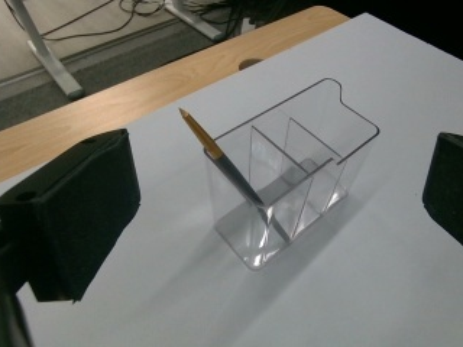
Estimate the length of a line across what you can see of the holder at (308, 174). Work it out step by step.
Real size ≈ 14.8 cm
Edges: (214, 224), (350, 109)
Size in pixels = sqrt((350 - 214)^2 + (224 - 109)^2) = 178 px
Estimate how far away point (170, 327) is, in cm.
22.7
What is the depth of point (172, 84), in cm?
43.4
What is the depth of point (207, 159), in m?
0.202
